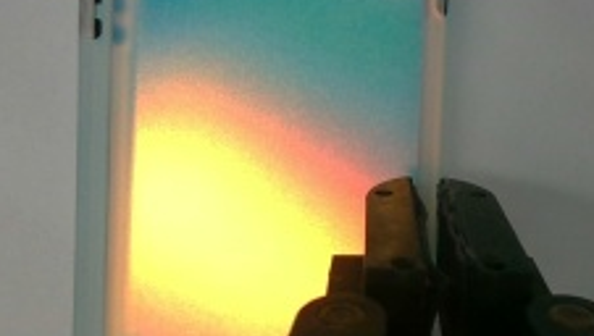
is pixel <38, 43> further away than 0.06 m from cam
Return a boolean.

true

What's the spatial distance between pixel <555, 85> and pixel <495, 287>? Report lengths in meters. Use a full sentence.

From pixel <555, 85> to pixel <495, 287> it is 0.050 m.

What's the camera's distance to pixel <327, 53>? Report lengths in meters. Use a full sentence.

The distance between the lens and pixel <327, 53> is 0.114 m.

In this photo, does pixel <526, 329> lie less than 0.03 m from the point the shot was taken from? Return a boolean.

false

Pixel <495, 287> or pixel <272, 179>, farther from camera? Use a full sentence.

Between pixel <495, 287> and pixel <272, 179>, the more distant from the lens is pixel <272, 179>.

How far is pixel <555, 85> from me, looking through this camera? Report lengths in meters. Use a full sentence.

Looking through the camera, pixel <555, 85> is about 0.099 m away.

